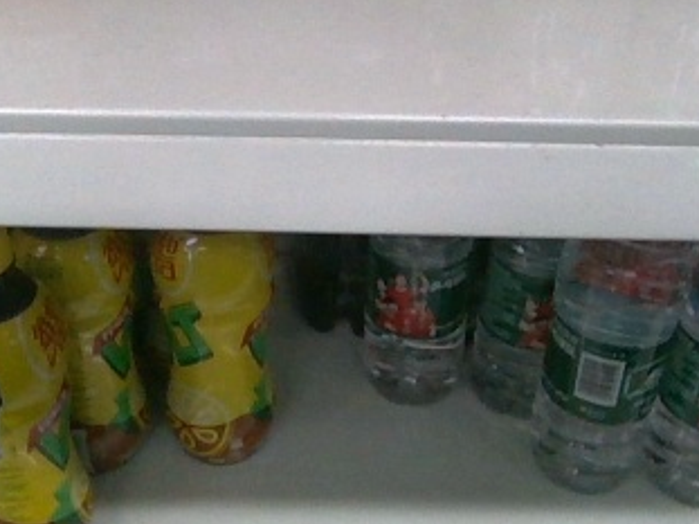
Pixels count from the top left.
Checking: how far is the point at column 21, row 313 from my camera right now?
[A] 0.679 metres
[B] 0.145 metres
[C] 0.242 metres
[D] 0.406 metres
[D]
From the camera, how far is the point at column 558, row 419?
[A] 0.951 metres
[B] 0.541 metres
[B]
Estimate the camera's range to the point at column 302, row 264.
[A] 0.653 metres
[B] 0.355 metres
[C] 0.193 metres
[A]
Estimate depth: the point at column 545, row 178.
[A] 0.551 metres
[B] 0.275 metres
[B]
Estimate how far the point at column 536, row 288 lies from the point at column 545, row 178 in the physical scene.
[A] 0.129 metres
[B] 0.059 metres
[C] 0.617 metres
[D] 0.282 metres
[D]
Of the point at column 1, row 194 and the point at column 538, row 446, which is a longer way from the camera?
[A] the point at column 538, row 446
[B] the point at column 1, row 194
[A]
How far into the scene is the point at column 536, row 288, counting from the camera?
[A] 0.549 metres
[B] 0.164 metres
[C] 0.090 metres
[D] 0.300 metres
[A]
